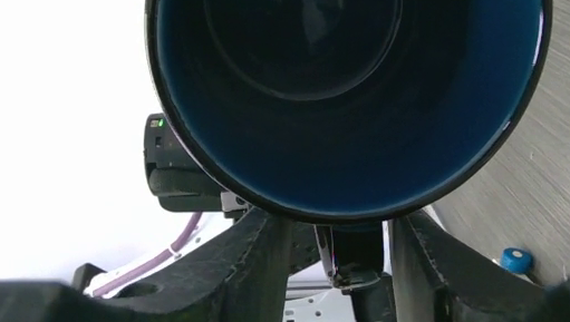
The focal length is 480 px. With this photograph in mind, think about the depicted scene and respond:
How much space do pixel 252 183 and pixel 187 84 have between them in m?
0.03

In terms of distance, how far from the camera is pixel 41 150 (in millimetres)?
741

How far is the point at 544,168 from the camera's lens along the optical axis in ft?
1.37

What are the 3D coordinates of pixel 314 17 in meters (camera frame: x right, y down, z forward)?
(0.010, -0.047, 0.157)

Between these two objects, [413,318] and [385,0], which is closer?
[413,318]

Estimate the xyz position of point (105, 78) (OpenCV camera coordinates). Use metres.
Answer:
(-0.239, -0.112, 0.681)

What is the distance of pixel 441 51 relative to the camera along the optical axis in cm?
13.7

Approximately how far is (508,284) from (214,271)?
49mm

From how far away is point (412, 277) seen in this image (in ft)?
0.32

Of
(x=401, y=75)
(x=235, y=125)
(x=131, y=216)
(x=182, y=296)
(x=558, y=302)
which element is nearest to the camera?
(x=558, y=302)

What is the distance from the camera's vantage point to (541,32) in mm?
100

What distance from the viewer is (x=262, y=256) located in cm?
10.2

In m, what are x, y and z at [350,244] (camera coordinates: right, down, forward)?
(0.018, 0.023, 0.131)

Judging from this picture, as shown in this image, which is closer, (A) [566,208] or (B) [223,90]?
(B) [223,90]

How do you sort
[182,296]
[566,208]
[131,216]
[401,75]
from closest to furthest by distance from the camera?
1. [182,296]
2. [401,75]
3. [566,208]
4. [131,216]

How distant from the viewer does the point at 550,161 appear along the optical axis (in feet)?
1.34

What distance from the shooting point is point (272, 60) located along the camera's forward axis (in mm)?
161

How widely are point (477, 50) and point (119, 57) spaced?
2.018ft

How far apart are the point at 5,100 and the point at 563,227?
70.1cm

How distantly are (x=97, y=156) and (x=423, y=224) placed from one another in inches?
27.91

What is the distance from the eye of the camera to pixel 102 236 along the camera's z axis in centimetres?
83.0

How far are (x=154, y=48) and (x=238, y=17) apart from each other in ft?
0.23

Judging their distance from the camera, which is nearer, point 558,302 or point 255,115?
point 558,302
